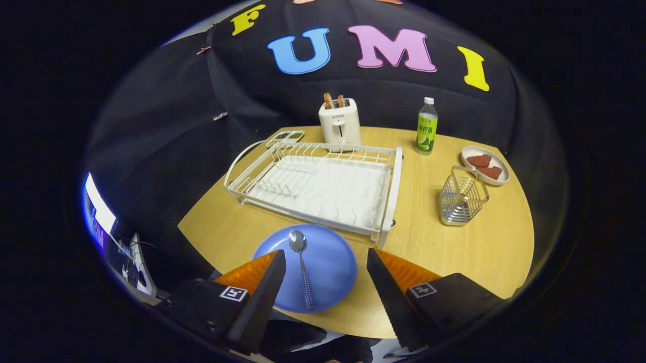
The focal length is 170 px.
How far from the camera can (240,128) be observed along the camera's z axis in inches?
33.25

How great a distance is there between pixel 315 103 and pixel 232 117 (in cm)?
50.6

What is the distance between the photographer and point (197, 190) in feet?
2.35

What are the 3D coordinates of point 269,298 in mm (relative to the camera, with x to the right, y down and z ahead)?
(-38, 83, 80)

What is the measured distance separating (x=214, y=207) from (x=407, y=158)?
0.65 metres

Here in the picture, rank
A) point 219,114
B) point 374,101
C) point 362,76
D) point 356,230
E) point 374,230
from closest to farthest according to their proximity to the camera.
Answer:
point 374,230, point 356,230, point 362,76, point 374,101, point 219,114

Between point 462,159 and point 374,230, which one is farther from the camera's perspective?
point 462,159

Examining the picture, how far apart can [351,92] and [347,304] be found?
820mm

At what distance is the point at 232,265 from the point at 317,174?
1.149 ft

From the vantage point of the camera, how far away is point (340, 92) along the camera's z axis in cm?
62.7

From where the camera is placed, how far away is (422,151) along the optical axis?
1.495 feet

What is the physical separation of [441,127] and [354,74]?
486 millimetres

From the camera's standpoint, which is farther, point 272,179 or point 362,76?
point 362,76

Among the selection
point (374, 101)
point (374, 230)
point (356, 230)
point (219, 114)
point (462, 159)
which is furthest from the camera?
point (219, 114)

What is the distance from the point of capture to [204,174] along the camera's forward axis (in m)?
0.74

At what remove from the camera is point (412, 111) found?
0.59 m

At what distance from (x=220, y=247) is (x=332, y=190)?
0.33 meters

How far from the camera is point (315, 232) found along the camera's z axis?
294 mm

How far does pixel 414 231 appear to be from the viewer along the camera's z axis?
28.4 cm

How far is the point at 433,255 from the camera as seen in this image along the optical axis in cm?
23.2

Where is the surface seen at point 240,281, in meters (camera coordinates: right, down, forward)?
(-0.057, 0.070, 0.080)

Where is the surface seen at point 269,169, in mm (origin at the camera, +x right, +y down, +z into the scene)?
(-198, -74, 532)

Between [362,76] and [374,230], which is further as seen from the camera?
[362,76]
